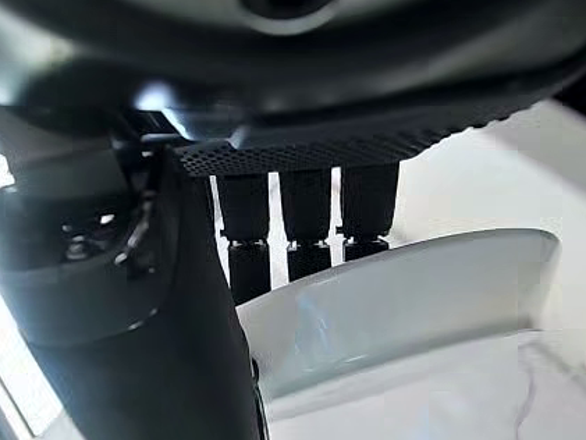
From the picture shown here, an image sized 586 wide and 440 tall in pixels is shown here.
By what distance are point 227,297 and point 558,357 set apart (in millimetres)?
706

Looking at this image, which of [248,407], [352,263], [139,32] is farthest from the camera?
[352,263]

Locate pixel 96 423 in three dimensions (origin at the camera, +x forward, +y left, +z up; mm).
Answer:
(60, 31, -32)

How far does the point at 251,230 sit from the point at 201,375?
8.4 cm

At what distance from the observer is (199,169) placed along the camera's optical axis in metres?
0.093

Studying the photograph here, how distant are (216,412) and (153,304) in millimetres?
26

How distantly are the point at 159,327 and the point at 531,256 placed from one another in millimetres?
135

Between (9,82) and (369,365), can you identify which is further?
(369,365)

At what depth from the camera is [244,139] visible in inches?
2.41

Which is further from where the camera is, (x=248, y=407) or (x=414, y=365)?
(x=414, y=365)

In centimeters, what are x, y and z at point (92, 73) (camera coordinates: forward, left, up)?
(4.5, 2.1, 1.6)

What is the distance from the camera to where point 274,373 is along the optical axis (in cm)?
13.0

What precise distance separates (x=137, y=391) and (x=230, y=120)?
4.2 cm

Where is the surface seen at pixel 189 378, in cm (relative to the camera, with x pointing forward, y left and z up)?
(6.3, 1.6, -2.5)

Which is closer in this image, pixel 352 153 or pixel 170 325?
pixel 170 325

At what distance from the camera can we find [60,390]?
0.188 feet

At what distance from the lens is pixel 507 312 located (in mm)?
146

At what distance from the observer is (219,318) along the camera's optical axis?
6.7 centimetres

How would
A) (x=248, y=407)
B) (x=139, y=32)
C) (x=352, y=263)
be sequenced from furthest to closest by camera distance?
1. (x=352, y=263)
2. (x=248, y=407)
3. (x=139, y=32)

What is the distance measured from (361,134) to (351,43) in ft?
0.056

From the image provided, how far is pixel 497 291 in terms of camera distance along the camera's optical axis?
14.4 centimetres

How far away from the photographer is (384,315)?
13.5 cm

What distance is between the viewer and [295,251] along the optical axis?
0.156 metres
